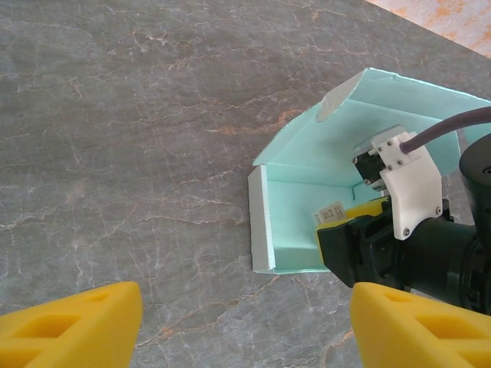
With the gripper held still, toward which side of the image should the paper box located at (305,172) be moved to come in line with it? Left.
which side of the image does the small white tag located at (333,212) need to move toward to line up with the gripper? Left.
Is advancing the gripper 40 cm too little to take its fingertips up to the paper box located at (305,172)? Nope.
